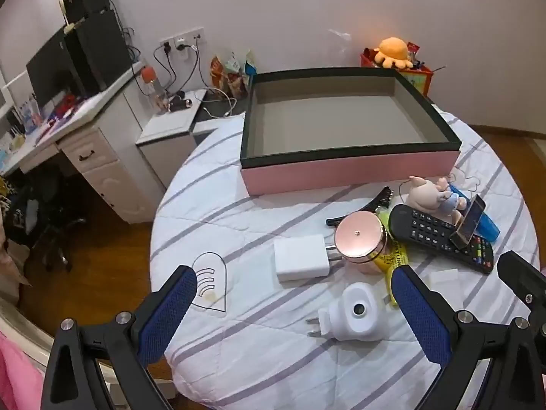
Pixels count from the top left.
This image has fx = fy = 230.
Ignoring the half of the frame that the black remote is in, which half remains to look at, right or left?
left
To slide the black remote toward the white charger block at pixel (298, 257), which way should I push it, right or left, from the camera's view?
left
